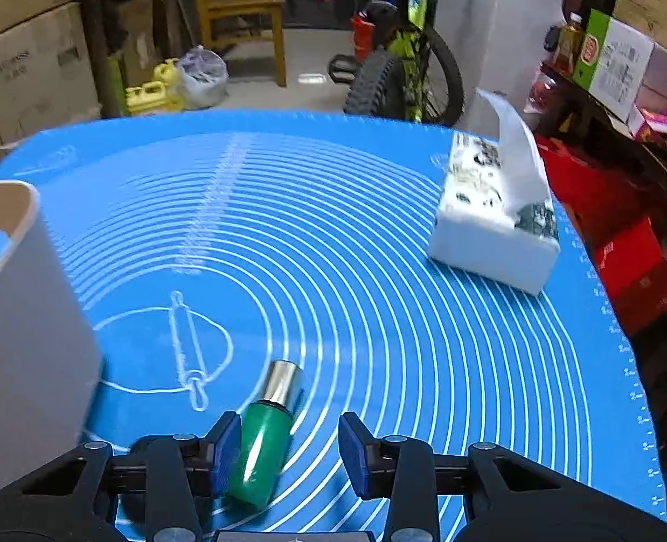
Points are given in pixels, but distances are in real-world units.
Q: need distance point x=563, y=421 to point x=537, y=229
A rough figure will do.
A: 0.12 m
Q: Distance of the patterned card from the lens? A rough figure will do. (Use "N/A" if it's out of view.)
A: N/A
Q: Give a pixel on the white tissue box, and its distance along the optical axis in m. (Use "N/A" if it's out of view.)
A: x=497, y=220, 0.25 m
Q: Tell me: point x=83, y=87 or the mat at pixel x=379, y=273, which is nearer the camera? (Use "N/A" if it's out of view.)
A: the mat at pixel x=379, y=273
